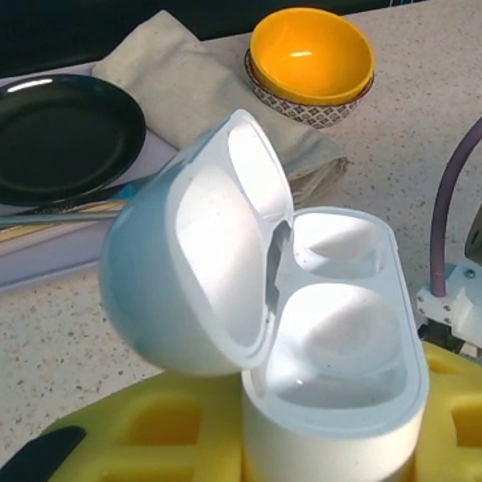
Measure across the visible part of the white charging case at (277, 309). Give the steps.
True span ~ 4.7 cm
Edges: (165, 168), (405, 469)
Span in pixels = sqrt((405 - 165)**2 + (469 - 168)**2) = 385 px
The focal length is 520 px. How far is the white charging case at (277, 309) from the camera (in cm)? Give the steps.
Depth = focal length * true span / span in pixels = 520 * 4.7 / 385 = 6.3 cm
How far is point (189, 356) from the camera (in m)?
0.06
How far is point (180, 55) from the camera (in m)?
0.49
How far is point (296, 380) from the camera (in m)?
0.07
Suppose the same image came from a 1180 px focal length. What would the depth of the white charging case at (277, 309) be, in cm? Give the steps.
Depth = focal length * true span / span in pixels = 1180 * 4.7 / 385 = 14.4 cm
